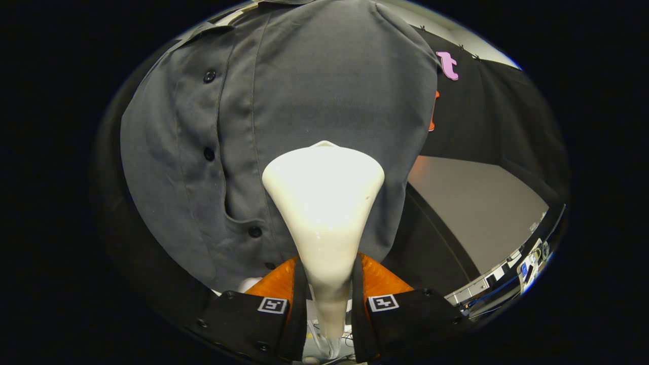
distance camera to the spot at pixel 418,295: 0.06 meters.
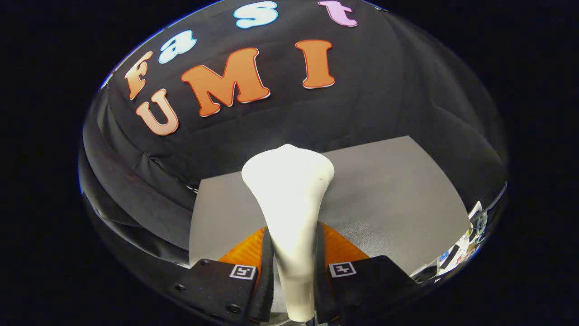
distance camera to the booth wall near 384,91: 0.69 meters.
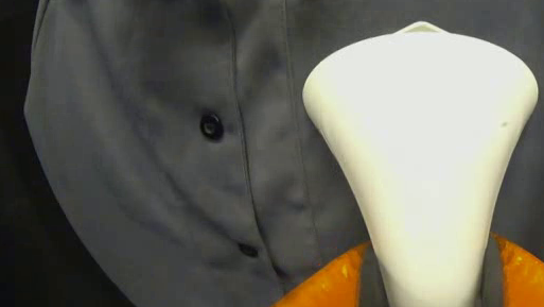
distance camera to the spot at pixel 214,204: 0.22 meters.
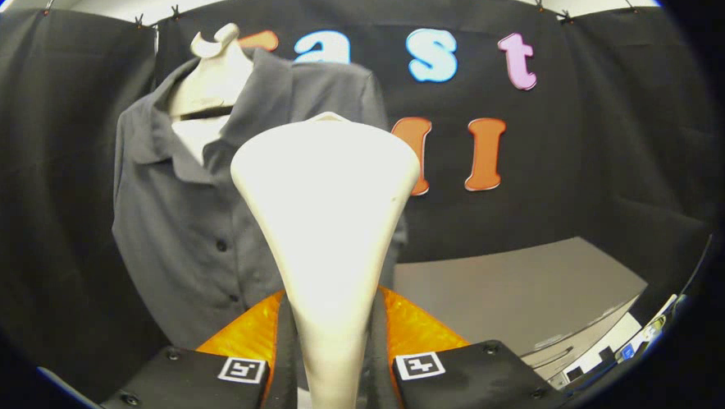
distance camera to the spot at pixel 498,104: 0.87 meters.
